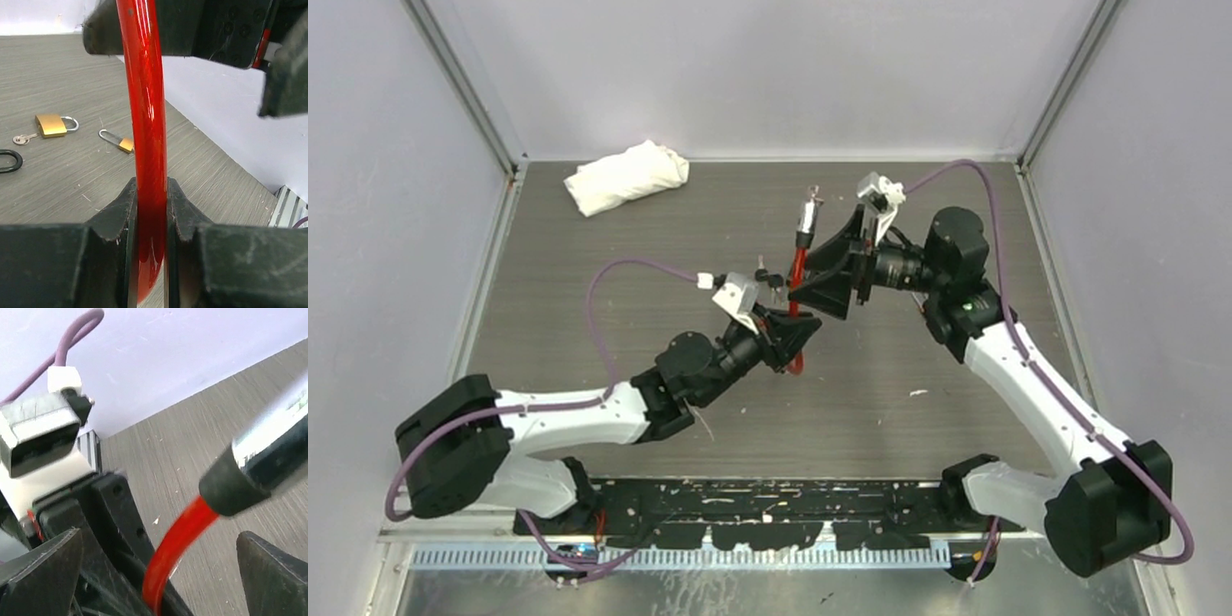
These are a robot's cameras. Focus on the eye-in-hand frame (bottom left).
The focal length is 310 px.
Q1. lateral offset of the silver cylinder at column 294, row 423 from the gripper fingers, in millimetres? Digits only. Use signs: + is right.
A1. 41

